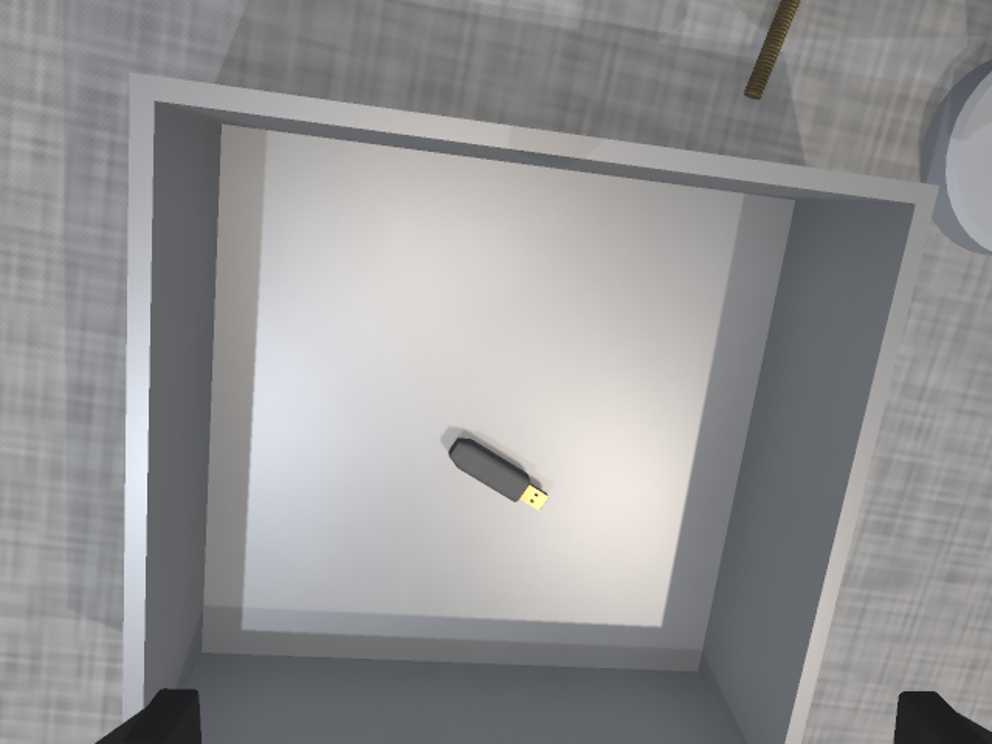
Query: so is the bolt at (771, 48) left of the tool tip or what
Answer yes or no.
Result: no
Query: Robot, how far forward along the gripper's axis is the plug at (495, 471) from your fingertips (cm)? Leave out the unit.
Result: 22.3
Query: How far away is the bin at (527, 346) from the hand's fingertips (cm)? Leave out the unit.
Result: 23.5
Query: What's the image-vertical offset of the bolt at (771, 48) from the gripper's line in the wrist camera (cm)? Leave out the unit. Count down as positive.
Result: -15.2
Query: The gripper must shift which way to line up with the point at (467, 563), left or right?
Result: left
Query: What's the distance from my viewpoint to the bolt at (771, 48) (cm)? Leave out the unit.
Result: 30.9
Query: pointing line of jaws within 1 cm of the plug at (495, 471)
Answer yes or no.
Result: no
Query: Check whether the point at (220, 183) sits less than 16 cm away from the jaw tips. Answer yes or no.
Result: no
